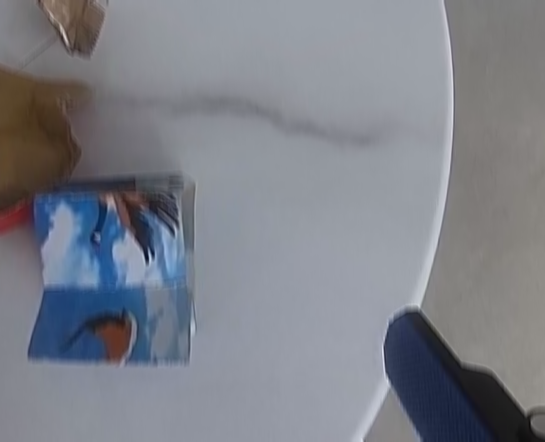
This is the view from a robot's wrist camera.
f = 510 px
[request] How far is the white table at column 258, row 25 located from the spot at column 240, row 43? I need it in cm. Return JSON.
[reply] {"value_cm": 1.6}
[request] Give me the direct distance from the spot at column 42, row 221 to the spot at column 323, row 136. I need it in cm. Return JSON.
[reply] {"value_cm": 12.4}
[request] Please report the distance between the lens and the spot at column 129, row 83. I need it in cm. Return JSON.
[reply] {"value_cm": 22.6}
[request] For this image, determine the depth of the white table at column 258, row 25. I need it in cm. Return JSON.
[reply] {"value_cm": 24.4}
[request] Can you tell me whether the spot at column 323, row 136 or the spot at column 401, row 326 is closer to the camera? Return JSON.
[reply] {"value": "spot at column 401, row 326"}
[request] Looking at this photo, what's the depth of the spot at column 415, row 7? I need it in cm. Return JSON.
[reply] {"value_cm": 25.7}
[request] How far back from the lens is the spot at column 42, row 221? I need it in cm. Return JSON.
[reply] {"value_cm": 15.4}
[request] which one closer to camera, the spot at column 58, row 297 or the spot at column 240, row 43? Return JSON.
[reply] {"value": "spot at column 58, row 297"}
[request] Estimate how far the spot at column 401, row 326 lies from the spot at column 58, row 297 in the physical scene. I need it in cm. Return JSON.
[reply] {"value_cm": 10.8}
